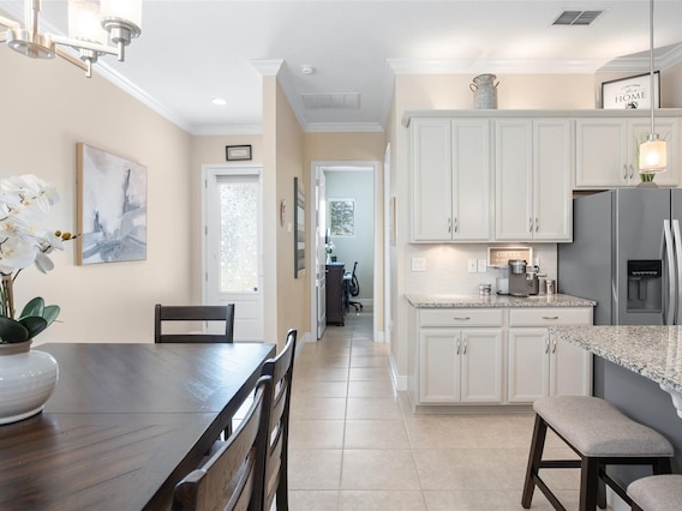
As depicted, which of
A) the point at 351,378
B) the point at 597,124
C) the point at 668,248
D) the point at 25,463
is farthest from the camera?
the point at 351,378

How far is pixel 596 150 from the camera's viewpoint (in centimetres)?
301

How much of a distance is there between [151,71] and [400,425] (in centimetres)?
372

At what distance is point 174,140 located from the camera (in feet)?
15.5

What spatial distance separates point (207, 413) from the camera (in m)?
1.16

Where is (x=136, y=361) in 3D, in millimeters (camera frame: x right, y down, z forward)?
(-885, 461, 1679)

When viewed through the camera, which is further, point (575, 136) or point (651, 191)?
point (575, 136)

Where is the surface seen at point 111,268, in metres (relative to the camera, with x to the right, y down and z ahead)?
(-2.09, 0.12, 3.55)

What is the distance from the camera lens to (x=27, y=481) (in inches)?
32.3

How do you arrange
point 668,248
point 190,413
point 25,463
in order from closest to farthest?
point 25,463 → point 190,413 → point 668,248

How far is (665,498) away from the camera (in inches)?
40.0

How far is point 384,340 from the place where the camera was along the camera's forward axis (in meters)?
5.07

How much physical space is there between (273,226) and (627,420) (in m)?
2.76

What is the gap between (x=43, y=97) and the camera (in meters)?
2.77

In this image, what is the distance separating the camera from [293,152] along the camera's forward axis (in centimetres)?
429

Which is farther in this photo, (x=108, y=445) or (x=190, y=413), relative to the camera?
(x=190, y=413)

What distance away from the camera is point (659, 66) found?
10.5 feet

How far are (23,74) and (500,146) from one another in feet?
11.3

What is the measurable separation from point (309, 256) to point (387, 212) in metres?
1.19

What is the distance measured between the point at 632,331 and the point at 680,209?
1486 mm

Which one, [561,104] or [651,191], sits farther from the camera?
[561,104]

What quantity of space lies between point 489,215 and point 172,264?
364 centimetres

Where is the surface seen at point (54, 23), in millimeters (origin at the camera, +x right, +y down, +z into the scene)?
(-2017, -1640, 2753)
